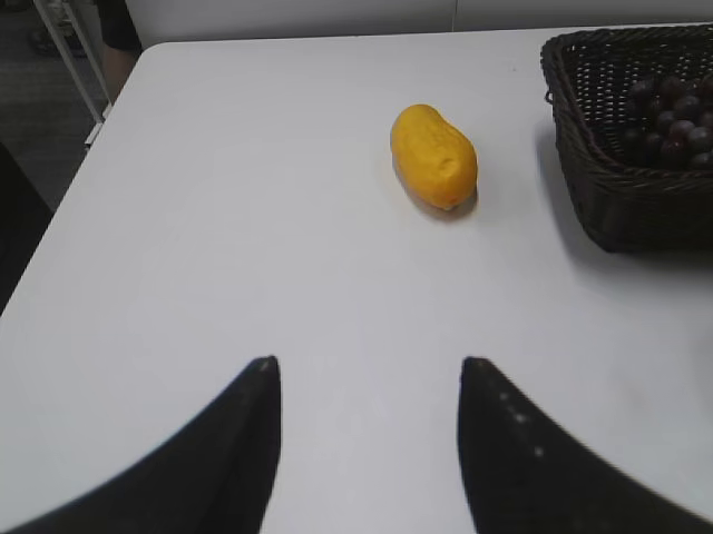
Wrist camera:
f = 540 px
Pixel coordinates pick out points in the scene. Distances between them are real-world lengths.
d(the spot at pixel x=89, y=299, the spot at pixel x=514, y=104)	0.432m
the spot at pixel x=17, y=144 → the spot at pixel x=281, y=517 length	1.824m
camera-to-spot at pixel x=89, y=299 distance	0.424m
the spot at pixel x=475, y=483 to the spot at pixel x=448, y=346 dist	0.278m
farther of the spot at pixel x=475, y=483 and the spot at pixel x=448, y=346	the spot at pixel x=448, y=346
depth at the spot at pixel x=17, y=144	1.737m
